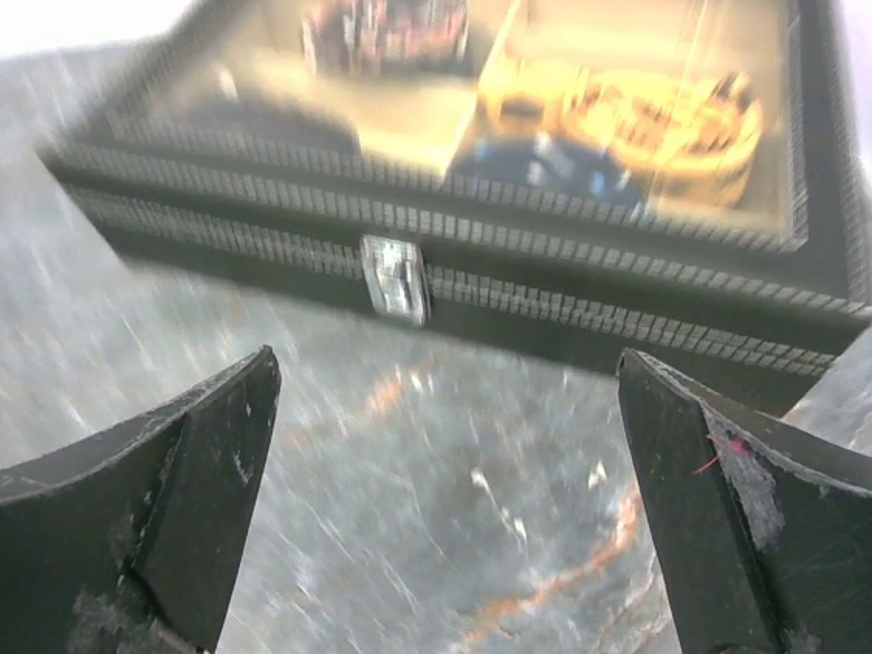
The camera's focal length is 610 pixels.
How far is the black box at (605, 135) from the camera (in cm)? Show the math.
Actual span: about 32.6 cm
Edges: (170, 33), (860, 196)
Span in the image = sqrt((860 - 170)^2 + (196 - 33)^2) = 709 px
Depth = focal length * actual span / span in the image = 610 * 32.6 / 709 = 28.0 cm
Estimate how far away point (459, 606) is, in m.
0.221
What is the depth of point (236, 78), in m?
0.304
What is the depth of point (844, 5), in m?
0.384
